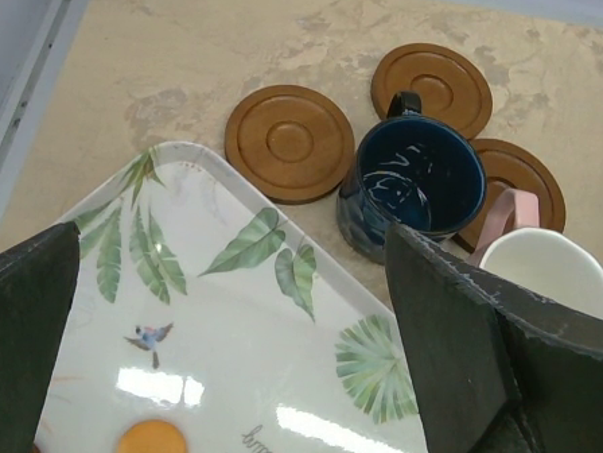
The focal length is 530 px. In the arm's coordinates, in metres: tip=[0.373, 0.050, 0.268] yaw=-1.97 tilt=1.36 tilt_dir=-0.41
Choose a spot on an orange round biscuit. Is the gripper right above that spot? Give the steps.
Orange round biscuit: pixel (152, 444)
Where the gripper would land: (220, 359)
Error right in the picture ≈ -0.041 m
Error up in the picture ≈ -0.052 m
Picture right, in the arm's axes = (cos(yaw), sin(yaw)) = (cos(-1.97), sin(-1.97)) = (-0.389, -0.921)
Picture up, in the arm's axes = (-sin(yaw), cos(yaw)) = (0.921, -0.389)
Move = error right · picture right + error up · picture up = -0.041 · (-0.389, -0.921) + (-0.052) · (0.921, -0.389) = (-0.032, 0.058) m
Target = tip + move = (0.373, 0.050) + (-0.032, 0.058) = (0.341, 0.108) m
Length of the move = √((-0.032)² + 0.058²) = 0.066 m
Lined up (within 0.02 m)? 0.066 ≥ 0.02, so no
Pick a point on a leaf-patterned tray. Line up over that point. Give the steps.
Leaf-patterned tray: pixel (216, 325)
Where the gripper would land: (220, 359)
Error right in the picture ≈ -0.004 m
Error up in the picture ≈ 0.022 m
Picture right, in the arm's axes = (cos(yaw), sin(yaw)) = (cos(-1.97), sin(-1.97)) = (-0.389, -0.921)
Picture up, in the arm's axes = (-sin(yaw), cos(yaw)) = (0.921, -0.389)
Move = error right · picture right + error up · picture up = -0.004 · (-0.389, -0.921) + 0.022 · (0.921, -0.389) = (0.022, -0.005) m
Target = tip + move = (0.373, 0.050) + (0.022, -0.005) = (0.395, 0.045) m
Length of the move = √(0.022² + (-0.005)²) = 0.023 m
Lined up before moving (within 0.02 m)? 0.023 ≥ 0.02, so no
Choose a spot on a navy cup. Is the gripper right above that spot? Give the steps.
Navy cup: pixel (416, 174)
Where the gripper would land: (220, 359)
Error right in the picture ≈ 0.146 m
Error up in the picture ≈ 0.130 m
Picture right, in the arm's axes = (cos(yaw), sin(yaw)) = (cos(-1.97), sin(-1.97)) = (-0.389, -0.921)
Picture up, in the arm's axes = (-sin(yaw), cos(yaw)) = (0.921, -0.389)
Move = error right · picture right + error up · picture up = 0.146 · (-0.389, -0.921) + 0.130 · (0.921, -0.389) = (0.063, -0.185) m
Target = tip + move = (0.373, 0.050) + (0.063, -0.185) = (0.436, -0.135) m
Length of the move = √(0.063² + (-0.185)²) = 0.195 m
Lined up (within 0.02 m)? 0.195 ≥ 0.02, so no
